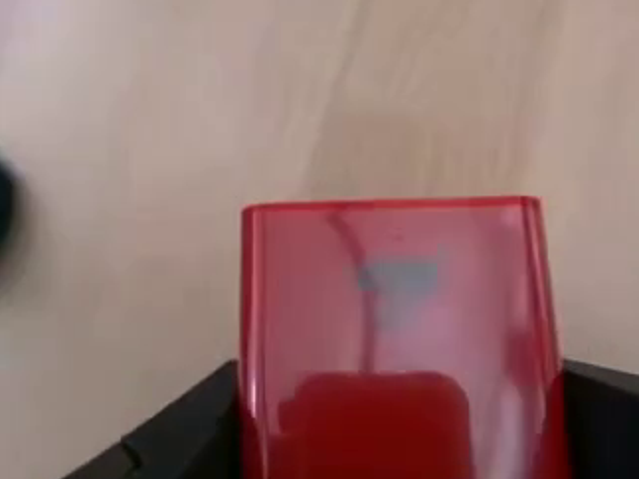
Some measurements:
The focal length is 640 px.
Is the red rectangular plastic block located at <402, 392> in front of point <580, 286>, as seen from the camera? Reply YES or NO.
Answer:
YES
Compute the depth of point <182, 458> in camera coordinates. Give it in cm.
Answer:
6.9 cm
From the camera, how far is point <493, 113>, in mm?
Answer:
157 mm
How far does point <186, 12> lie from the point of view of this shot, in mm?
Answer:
186 mm
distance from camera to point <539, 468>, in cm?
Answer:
8.1 cm
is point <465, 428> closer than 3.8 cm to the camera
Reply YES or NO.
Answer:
NO
